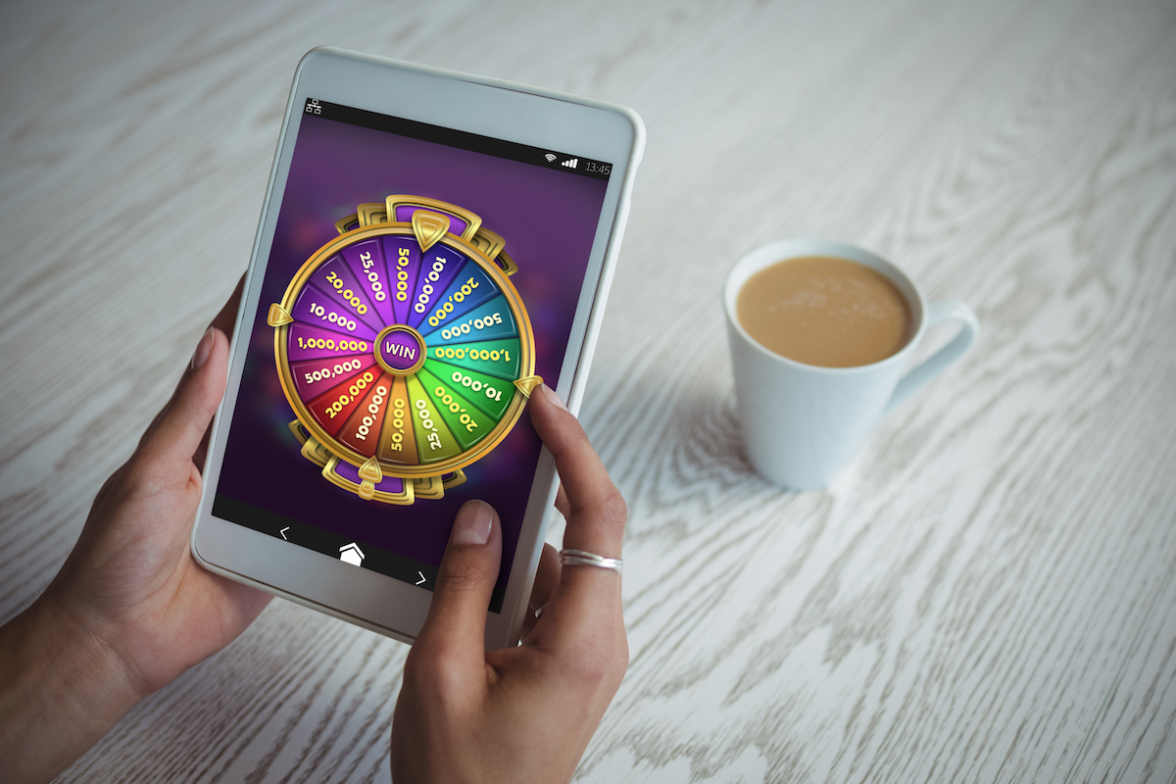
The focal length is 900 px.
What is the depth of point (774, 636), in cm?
35.8
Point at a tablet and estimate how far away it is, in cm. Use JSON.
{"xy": [408, 330], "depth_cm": 33.9}
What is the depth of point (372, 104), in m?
0.35
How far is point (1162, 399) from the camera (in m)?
0.43
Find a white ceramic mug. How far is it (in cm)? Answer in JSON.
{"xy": [827, 397], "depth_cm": 34.8}
